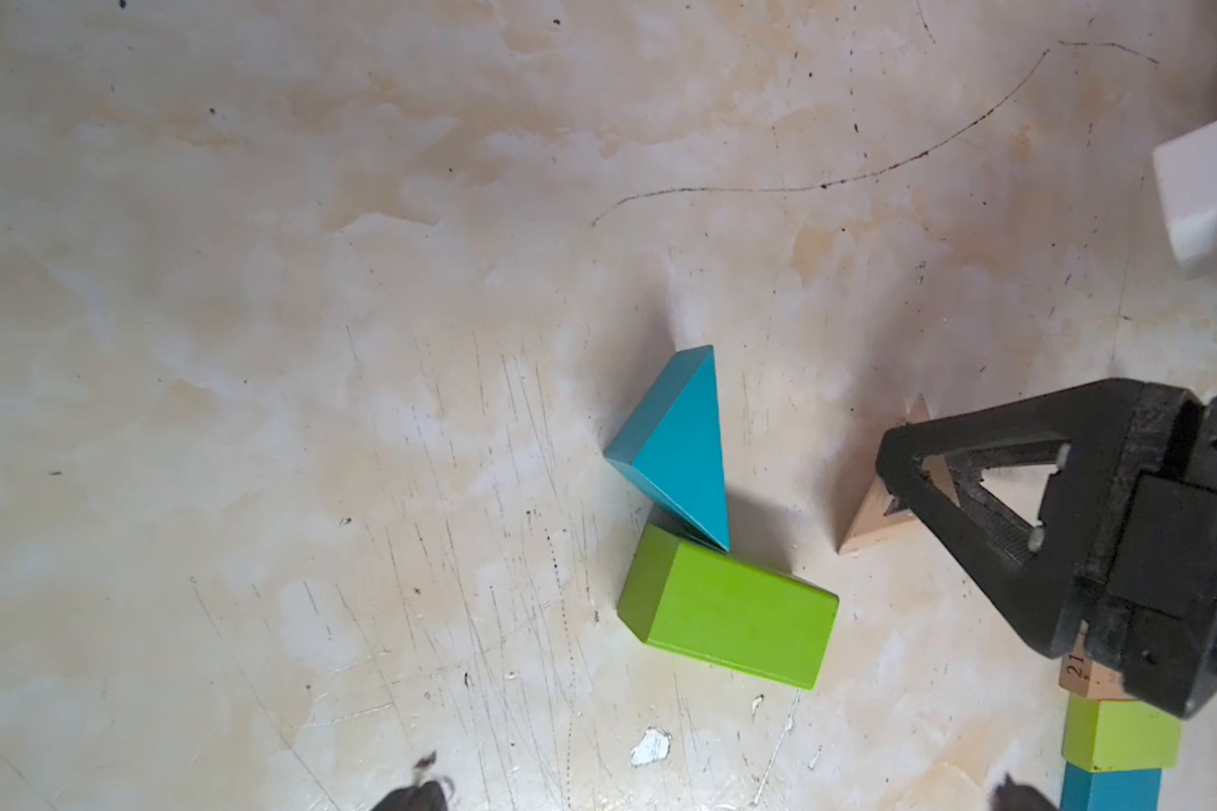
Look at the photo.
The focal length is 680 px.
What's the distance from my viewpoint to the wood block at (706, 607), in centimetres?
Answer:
It's 19.5 cm away.
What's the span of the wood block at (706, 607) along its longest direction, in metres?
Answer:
I'd put the wood block at (706, 607) at 0.065 m.
